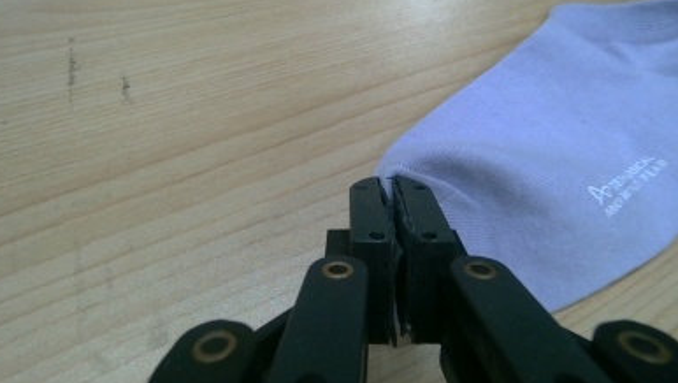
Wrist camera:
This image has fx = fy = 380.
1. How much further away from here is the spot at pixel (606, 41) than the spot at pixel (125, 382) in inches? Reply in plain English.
1.9 in.
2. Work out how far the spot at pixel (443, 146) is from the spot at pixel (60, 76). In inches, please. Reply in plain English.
Roughly 6.2 in in a straight line.
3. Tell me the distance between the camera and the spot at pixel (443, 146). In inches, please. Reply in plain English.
About 4.6 in from the camera.
